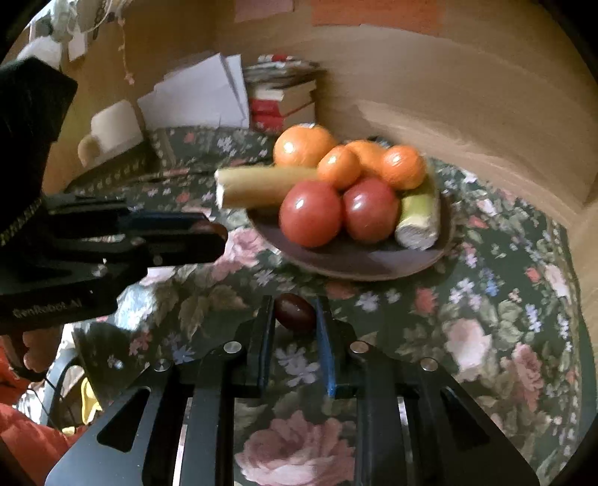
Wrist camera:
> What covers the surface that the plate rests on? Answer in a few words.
A dark green floral cloth
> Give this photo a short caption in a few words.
Robot grippers near a plate of produce
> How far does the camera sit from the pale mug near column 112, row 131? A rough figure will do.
25 centimeters
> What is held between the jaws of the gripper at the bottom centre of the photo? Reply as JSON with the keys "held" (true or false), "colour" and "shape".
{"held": true, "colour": "dark brown", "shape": "oval"}
